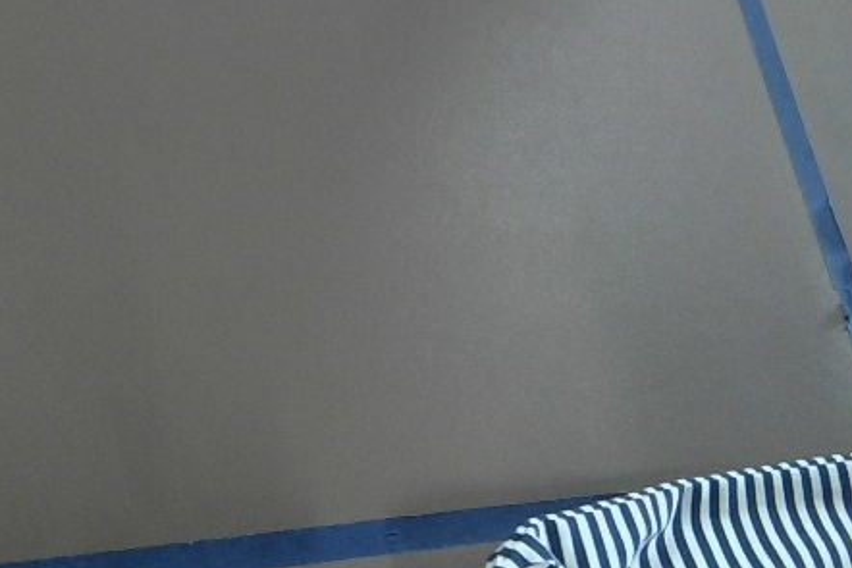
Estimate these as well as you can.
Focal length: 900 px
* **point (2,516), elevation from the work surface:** 0 inches
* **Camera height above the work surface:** 10 inches
